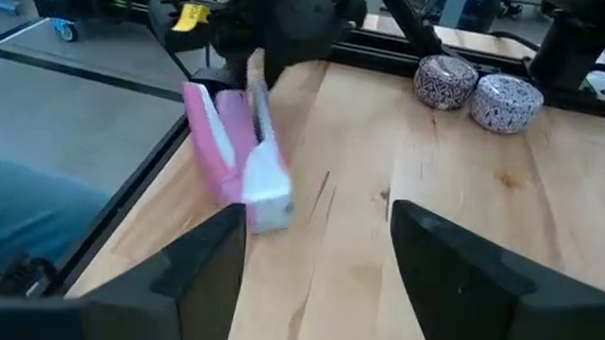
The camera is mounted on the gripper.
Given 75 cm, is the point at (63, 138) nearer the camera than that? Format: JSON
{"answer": false}
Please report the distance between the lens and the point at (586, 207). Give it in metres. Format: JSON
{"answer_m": 0.33}
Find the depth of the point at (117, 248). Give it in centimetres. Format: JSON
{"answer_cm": 25}
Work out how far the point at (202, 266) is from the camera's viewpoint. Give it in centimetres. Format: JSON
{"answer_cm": 7}
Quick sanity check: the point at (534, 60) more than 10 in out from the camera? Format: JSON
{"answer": true}
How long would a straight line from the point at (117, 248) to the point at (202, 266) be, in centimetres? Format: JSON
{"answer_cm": 22}
